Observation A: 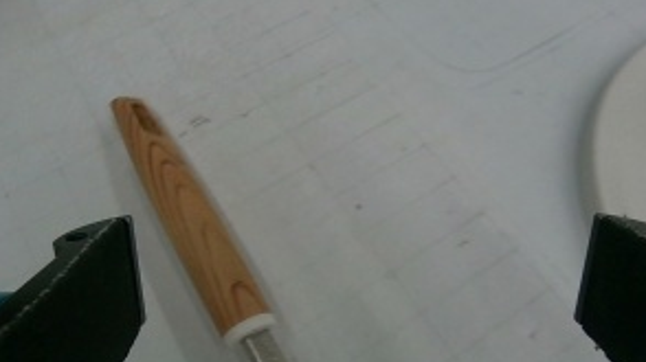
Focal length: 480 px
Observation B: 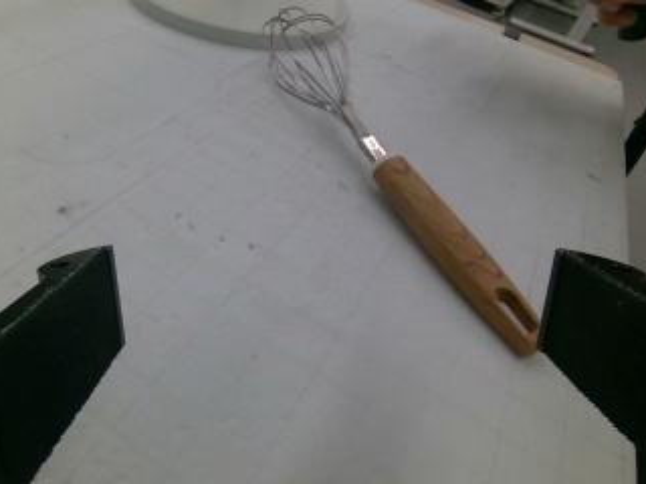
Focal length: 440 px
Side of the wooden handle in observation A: left.
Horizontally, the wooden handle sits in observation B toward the right.
